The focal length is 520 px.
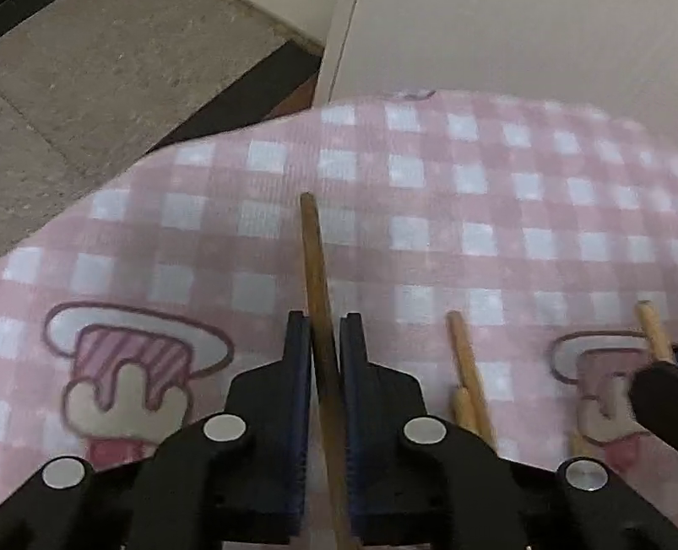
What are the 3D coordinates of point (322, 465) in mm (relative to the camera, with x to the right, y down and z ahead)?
(-4, 51, 134)

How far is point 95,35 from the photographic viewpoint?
1.068 m

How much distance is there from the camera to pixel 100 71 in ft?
3.371

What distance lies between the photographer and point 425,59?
1.407 ft

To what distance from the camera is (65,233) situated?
0.476 feet

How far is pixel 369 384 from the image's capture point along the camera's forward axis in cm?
9.7

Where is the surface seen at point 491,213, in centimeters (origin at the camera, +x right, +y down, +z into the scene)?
(5.3, -2.1, 17.7)

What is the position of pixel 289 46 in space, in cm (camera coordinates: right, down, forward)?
(-11.8, -54.1, 115.7)

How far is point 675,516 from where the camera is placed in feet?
0.461

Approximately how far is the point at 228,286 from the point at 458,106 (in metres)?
0.115

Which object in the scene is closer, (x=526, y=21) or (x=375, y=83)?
(x=526, y=21)

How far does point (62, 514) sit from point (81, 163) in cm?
101.8

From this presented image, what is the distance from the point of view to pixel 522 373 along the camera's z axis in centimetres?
15.4

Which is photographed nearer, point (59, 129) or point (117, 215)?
point (117, 215)

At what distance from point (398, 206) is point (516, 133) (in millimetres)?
65

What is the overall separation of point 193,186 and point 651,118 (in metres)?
0.350

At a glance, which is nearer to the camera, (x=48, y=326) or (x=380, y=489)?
(x=380, y=489)

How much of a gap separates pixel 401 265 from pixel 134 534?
11.8cm

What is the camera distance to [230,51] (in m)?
1.120

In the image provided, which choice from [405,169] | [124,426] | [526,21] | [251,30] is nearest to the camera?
[124,426]

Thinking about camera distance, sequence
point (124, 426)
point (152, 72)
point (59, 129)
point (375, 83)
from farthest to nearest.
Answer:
point (152, 72) > point (59, 129) > point (375, 83) > point (124, 426)

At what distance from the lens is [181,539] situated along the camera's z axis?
61 millimetres

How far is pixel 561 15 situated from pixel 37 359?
38.0 cm
